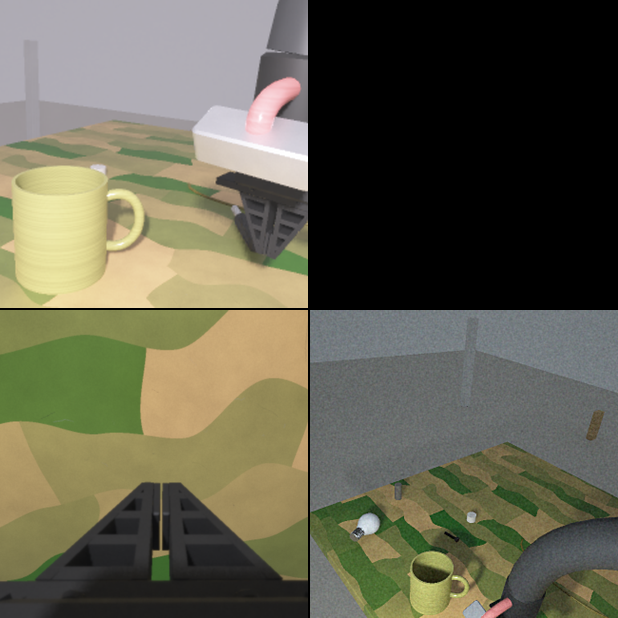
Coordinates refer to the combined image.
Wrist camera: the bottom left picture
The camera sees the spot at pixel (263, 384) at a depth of 0.144 meters.
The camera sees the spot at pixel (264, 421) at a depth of 0.154 meters.
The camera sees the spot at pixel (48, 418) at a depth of 0.153 meters.
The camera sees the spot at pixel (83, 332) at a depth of 0.132 meters.
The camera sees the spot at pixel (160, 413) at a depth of 0.151 meters.
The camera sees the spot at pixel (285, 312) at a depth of 0.127 meters.
